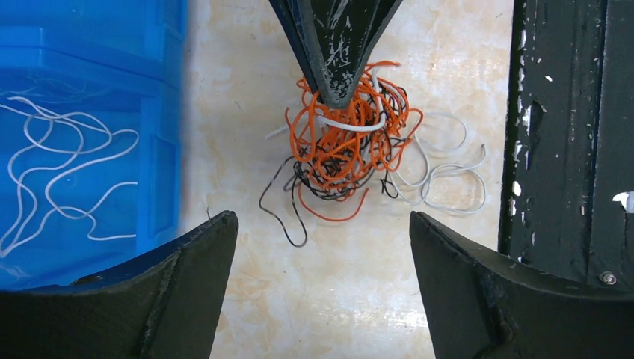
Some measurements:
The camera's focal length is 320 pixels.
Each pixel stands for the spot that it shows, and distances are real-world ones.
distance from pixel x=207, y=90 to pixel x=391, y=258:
21.7 centimeters
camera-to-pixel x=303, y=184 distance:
27.9 centimeters
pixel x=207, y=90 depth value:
28.5 centimeters
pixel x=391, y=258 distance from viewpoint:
27.6 centimeters
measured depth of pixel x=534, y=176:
26.7 centimeters
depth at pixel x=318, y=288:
27.9 centimeters
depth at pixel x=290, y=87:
28.0 centimeters
